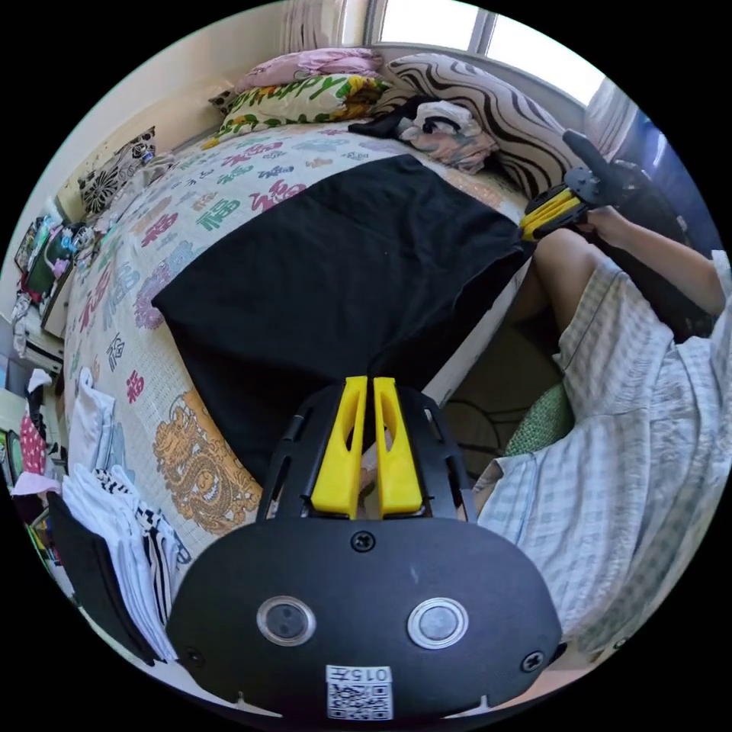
Q: which one is more distant point <213, 375> or point <452, 243>
A: point <452, 243>
Q: Q: distance between point <502, 426> and point <452, 243>, in mm? Roughly is fine.
A: 749 millimetres
Q: I'm trying to tell which is farther from the camera, point <503, 262> or point <427, 320>.
A: point <503, 262>
